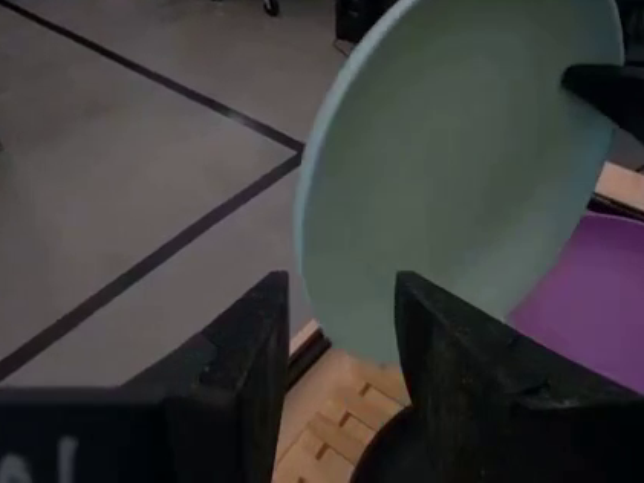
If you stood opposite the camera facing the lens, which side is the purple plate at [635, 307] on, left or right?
Left
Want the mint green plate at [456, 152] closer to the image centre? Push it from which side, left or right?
Right
